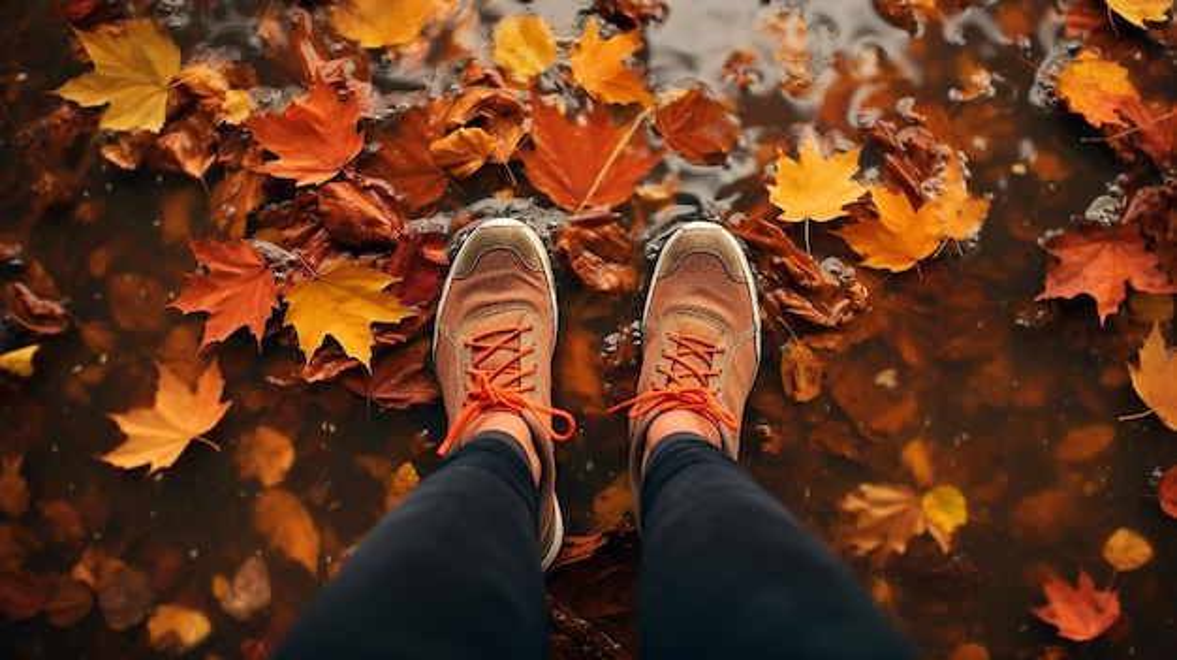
<question>How far does the red maple leaf at (585, 158) lie from the point of view of this shot?</question>
<answer>34.2 inches from the camera.</answer>
<question>For this image, determine the depth of the sneaker at (504, 346).</question>
<answer>The depth is 34.0 inches.</answer>
<question>Please report the distance between the lens and the yellow maple leaf at (343, 309).</question>
<answer>Approximately 33.8 inches.</answer>
<question>How far off is the red maple leaf at (585, 158) from the sneaker at (504, 346)?</question>
<answer>6.4 inches or so.</answer>
<question>Checking: how far is the right sneaker at (696, 337) from my camera right now?</question>
<answer>It's about 34.4 inches away.</answer>
<question>Tell me how far into the scene the point at (574, 258) sits, measured from the camera.</question>
<answer>It's 34.6 inches away.</answer>
